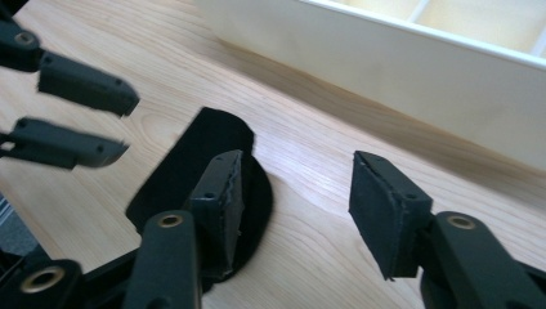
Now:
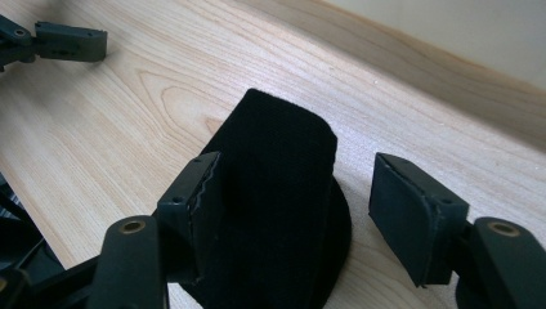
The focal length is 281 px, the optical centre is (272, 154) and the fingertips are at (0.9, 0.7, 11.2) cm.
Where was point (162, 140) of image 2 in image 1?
[141, 153]
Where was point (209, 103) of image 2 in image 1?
[177, 125]
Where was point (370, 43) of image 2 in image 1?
[288, 80]
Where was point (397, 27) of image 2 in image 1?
[303, 70]
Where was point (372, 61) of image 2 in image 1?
[290, 91]
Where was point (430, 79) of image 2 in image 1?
[326, 102]
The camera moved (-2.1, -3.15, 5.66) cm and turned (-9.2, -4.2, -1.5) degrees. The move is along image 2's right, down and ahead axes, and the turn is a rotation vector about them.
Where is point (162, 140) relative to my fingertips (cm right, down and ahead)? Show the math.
In image 1: (141, 153)
Lens distortion: small
With the camera's turn undone = (141, 153) rotated by (9.2, 4.2, 1.5) degrees = (164, 105)
Disparity in y = 105 − 140 = -35 px
Pixels from centre = 105 − 154 = -49 px
Depth = (focal length × move down − pixels from centre × move ahead) / disparity = (281 × (-3.15) − (-49) × 5.66) / (-35) = (-885.15 − (-277.34)) / (-35) = -607.81 / (-35) = 17.4 cm
Right of the camera = (x − centre x) × depth / focal length = (162 − 272) × 17.4 / 281 = -6.8 cm
Down from the camera = (y − centre y) × depth / focal length = (140 − 154) × 17.4 / 281 = -0.9 cm
From the fingertips = (right, down, depth) − fingertips = (-6.8, -0.9, 17.4) − (0.9, 0.7, 11.2) = (-7.7, -1.6, 6.2) cm
Would closing now pinch that exact spot? no
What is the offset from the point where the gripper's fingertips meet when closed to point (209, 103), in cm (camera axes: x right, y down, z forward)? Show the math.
In image 1: (177, 125)
Lens distortion: small
With the camera's turn undone = (177, 125) rotated by (9.2, 4.2, 1.5) degrees = (198, 77)
Disparity in y = 77 − 103 = -26 px
Pixels from centre = 77 − 154 = -77 px
Depth = (focal length × move down − pixels from centre × move ahead) / disparity = (281 × (-3.15) − (-77) × 5.66) / (-26) = (-885.15 − (-435.82)) / (-26) = -449.33 / (-26) = 17.3 cm
Right of the camera = (x − centre x) × depth / focal length = (209 − 272) × 17.3 / 281 = -3.9 cm
Down from the camera = (y − centre y) × depth / focal length = (103 − 154) × 17.3 / 281 = -3.1 cm
From the fingertips = (right, down, depth) − fingertips = (-3.9, -3.1, 17.3) − (0.9, 0.7, 11.2) = (-4.8, -3.8, 6.1) cm
Would closing now pinch that exact spot? no
